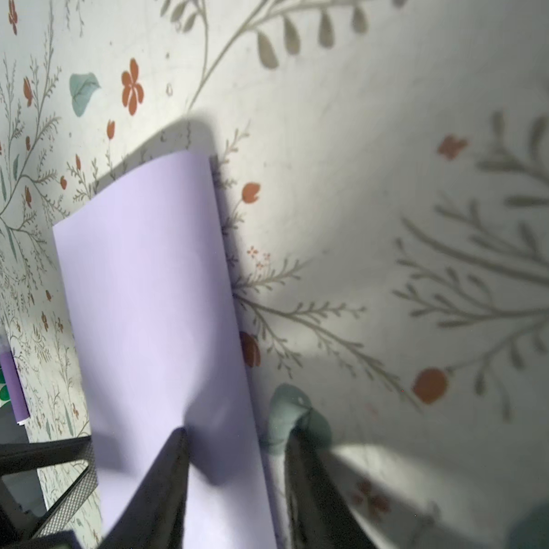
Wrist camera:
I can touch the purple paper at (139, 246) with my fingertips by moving 35 millimetres left, 48 millimetres up and 33 millimetres forward.
